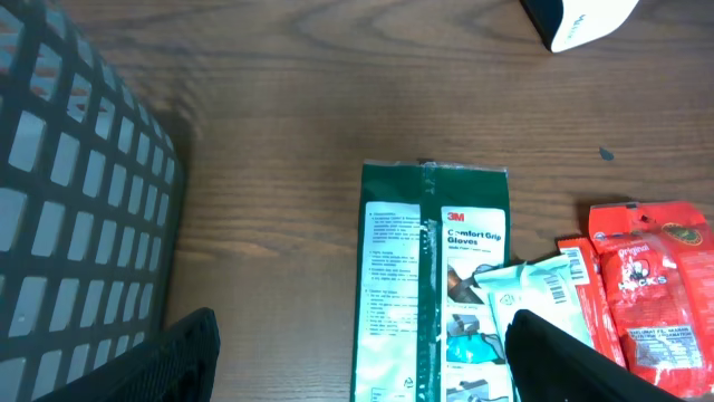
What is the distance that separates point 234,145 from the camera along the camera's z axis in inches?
14.50

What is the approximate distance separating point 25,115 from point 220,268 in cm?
20.3

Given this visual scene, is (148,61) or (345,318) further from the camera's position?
(148,61)

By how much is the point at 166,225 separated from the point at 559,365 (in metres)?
0.31

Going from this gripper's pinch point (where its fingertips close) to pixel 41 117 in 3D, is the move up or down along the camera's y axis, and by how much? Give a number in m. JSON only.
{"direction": "up", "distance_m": 0.073}

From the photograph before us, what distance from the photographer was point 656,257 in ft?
0.97

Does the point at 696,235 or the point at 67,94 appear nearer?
the point at 67,94

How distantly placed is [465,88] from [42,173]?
35.2 cm

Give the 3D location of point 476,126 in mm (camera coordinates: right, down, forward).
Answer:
(119, -76, 368)

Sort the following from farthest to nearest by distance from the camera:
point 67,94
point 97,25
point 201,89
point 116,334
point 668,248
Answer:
point 97,25 > point 201,89 > point 668,248 > point 116,334 > point 67,94

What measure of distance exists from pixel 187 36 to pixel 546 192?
16.44 inches

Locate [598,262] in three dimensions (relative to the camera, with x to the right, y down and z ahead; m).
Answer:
(0.209, 0.054, 0.315)

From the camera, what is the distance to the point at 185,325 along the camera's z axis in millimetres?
84

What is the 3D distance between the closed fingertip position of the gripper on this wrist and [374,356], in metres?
0.23

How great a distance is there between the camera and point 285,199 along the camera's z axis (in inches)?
13.86

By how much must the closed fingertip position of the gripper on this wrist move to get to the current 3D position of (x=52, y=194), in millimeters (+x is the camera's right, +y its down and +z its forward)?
(-150, -37, 81)

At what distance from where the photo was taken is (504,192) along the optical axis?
34.6 centimetres

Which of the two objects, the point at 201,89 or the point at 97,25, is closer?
the point at 201,89

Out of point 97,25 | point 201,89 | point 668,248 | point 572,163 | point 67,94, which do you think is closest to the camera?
point 67,94

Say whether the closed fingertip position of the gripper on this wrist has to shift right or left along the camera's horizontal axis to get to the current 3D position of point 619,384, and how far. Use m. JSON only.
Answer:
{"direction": "right", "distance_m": 0.043}

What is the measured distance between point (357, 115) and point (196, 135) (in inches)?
6.57

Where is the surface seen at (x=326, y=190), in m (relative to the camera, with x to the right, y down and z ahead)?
(-0.033, -0.011, 0.353)

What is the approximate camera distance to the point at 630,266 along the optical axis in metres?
0.30

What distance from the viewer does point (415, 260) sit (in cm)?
32.2

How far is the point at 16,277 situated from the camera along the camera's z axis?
0.512 ft

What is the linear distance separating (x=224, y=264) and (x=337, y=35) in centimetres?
27.1

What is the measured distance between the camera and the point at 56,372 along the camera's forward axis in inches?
7.15
